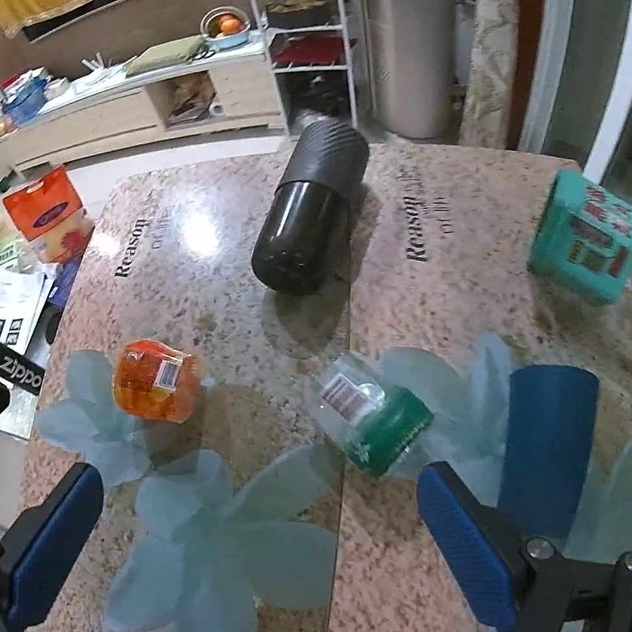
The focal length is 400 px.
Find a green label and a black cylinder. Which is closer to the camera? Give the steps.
Green label: pixel (374, 420), depth: about 23.8 cm
Black cylinder: pixel (312, 220), depth: about 31.5 cm
Compare the depths: 23.8 < 31.5
Closer: green label
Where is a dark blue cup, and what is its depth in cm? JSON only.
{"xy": [548, 436], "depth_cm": 20.5}
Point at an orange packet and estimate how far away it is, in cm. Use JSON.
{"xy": [157, 377], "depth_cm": 29.2}
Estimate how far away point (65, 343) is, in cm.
40.5
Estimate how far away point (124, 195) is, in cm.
48.8
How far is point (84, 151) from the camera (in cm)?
181.2
